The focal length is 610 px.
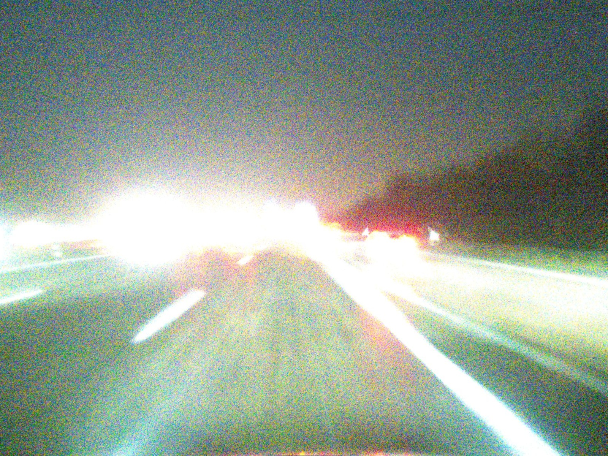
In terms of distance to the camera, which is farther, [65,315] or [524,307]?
[524,307]

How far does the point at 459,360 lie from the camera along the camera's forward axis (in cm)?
680

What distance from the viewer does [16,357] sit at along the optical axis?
7.14 metres

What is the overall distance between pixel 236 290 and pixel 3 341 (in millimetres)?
6715

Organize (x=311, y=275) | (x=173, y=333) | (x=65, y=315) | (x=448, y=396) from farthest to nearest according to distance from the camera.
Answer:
(x=311, y=275) > (x=65, y=315) > (x=173, y=333) > (x=448, y=396)

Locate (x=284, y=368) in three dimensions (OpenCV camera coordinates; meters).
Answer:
(-0.21, 1.42, 6.49)

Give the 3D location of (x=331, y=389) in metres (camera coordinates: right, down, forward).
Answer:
(0.26, 1.46, 5.81)

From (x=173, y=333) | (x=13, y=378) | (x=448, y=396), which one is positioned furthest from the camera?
(x=173, y=333)

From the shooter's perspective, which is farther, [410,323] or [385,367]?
[410,323]

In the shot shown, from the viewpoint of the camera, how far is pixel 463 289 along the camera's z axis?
49.6 ft

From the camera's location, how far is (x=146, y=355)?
707 cm

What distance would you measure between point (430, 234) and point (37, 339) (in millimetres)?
49793

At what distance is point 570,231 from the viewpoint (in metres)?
38.8

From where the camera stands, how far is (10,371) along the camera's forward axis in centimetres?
628

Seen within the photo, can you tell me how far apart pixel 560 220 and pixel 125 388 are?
3899 cm

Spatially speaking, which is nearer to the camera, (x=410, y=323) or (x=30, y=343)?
(x=30, y=343)

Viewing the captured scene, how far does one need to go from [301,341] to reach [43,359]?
10.1ft

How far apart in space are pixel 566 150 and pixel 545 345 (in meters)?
43.6

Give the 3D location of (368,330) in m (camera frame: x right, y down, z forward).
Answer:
(0.92, 1.40, 8.75)

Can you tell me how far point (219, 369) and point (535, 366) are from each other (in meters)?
3.41

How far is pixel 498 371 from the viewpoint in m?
6.48

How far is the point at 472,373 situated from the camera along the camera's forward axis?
630cm

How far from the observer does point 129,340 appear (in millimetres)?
8061
